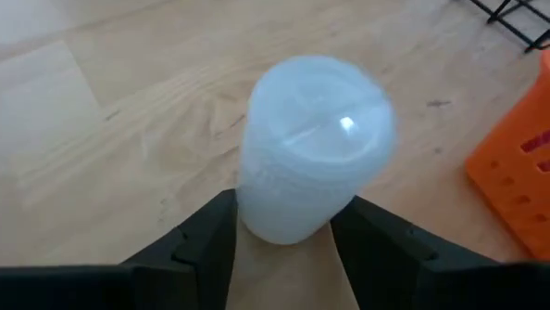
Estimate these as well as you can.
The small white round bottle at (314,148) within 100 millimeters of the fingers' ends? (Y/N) Y
